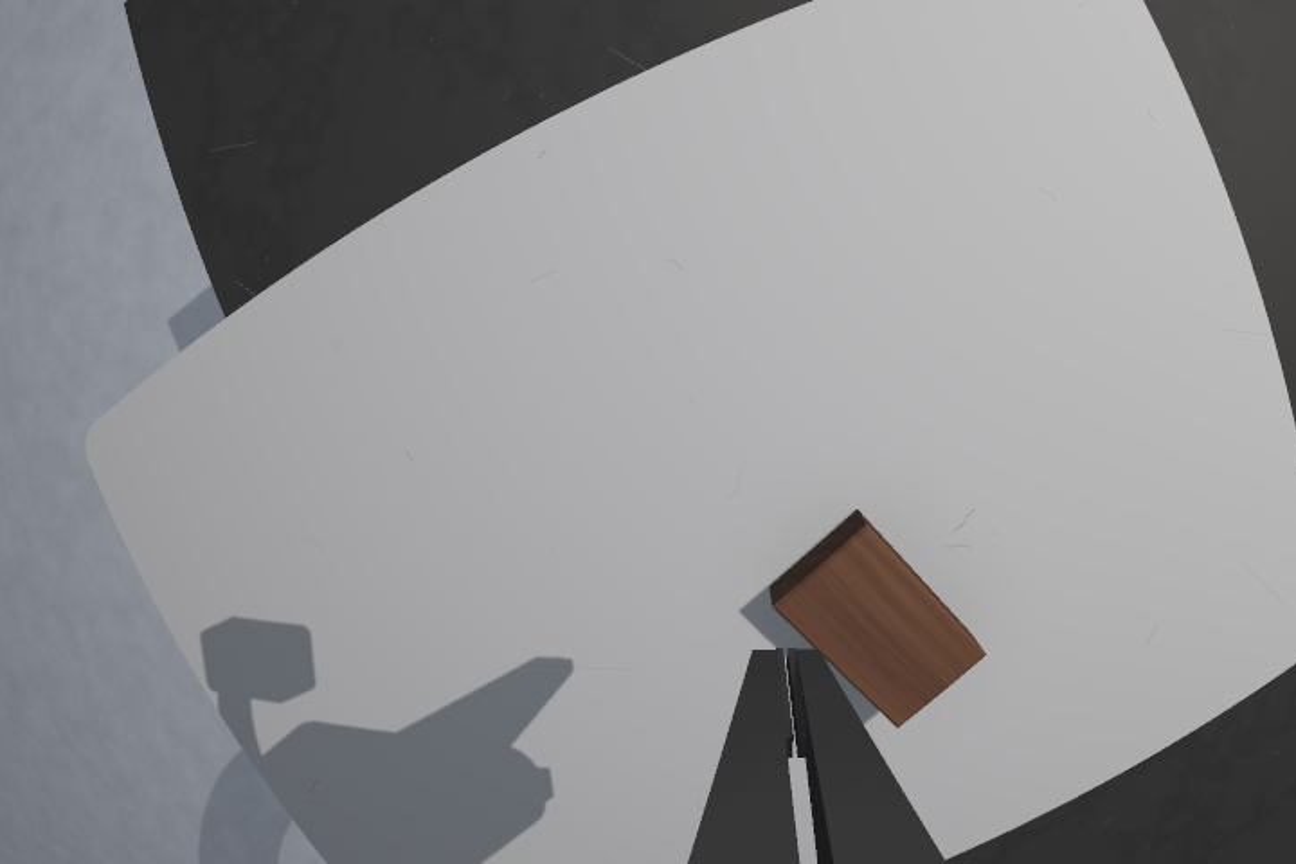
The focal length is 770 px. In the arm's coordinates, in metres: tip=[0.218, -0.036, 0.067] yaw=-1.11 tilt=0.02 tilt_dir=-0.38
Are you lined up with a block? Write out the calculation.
Block: pixel (875, 620)
Spot straight below the gripper: (758, 498)
Gap right in the picture ~ 0.044 m
Gap up in the picture ~ -0.043 m
Picture right, in the arm's axes = (cos(yaw), sin(yaw)) = (cos(-1.11), sin(-1.11)) = (0.445, -0.896)
Picture up, in the arm's axes = (-sin(yaw), cos(yaw)) = (0.896, 0.445)
Move = gap right * picture right + gap up * picture up = 0.044 * (0.445, -0.896) + (-0.043) * (0.896, 0.445) = (-0.019, -0.059) m
Target = tip + move = (0.218, -0.036) + (-0.019, -0.059) = (0.199, -0.095) m
Distance to move = sqrt((-0.019)**2 + (-0.059)**2) = 0.062 m
Lined up (within 0.02 m)? 0.062 >= 0.02, so no
